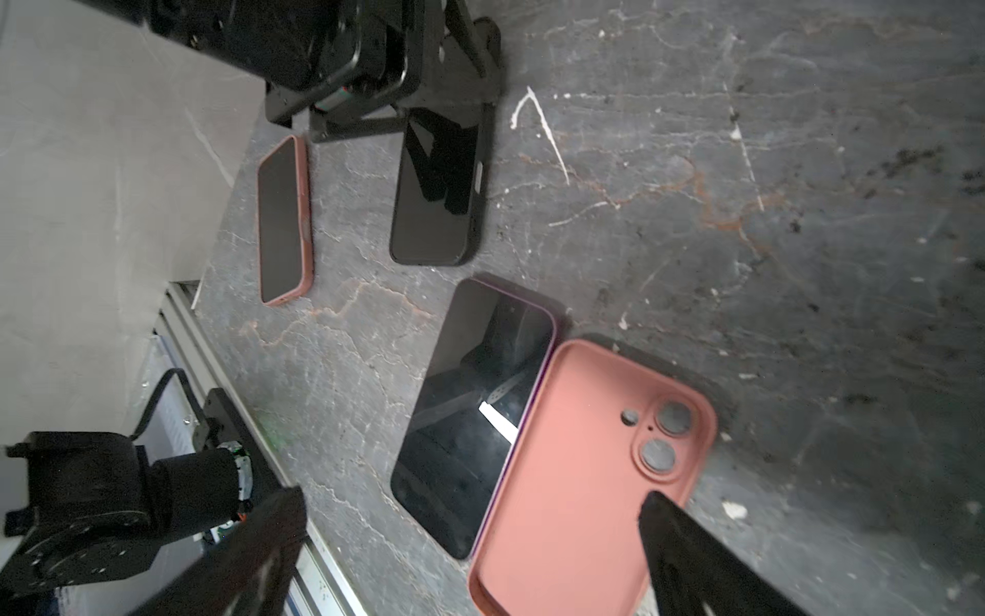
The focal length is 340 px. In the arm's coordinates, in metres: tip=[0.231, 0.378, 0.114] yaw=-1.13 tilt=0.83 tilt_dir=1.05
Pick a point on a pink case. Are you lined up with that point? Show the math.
Pink case: pixel (585, 469)
Going straight down, the gripper lands at: (569, 443)
Gap right in the image ≈ 0.007 m
Gap up in the image ≈ -0.011 m
Image right, in the arm's axes = (cos(yaw), sin(yaw)) = (cos(-1.13), sin(-1.13)) = (0.427, -0.904)
Image up, in the arm's axes = (-sin(yaw), cos(yaw)) = (0.904, 0.427)
Move = gap right × image right + gap up × image up = 0.007 × (0.427, -0.904) + (-0.011) × (0.904, 0.427) = (-0.007, -0.011) m
Goal = tip + move = (0.231, 0.378) + (-0.007, -0.011) = (0.224, 0.367) m
Distance to move = √((-0.007)² + (-0.011)²) = 0.013 m
Lined up (within 0.02 m)? 0.013 < 0.02, so yes
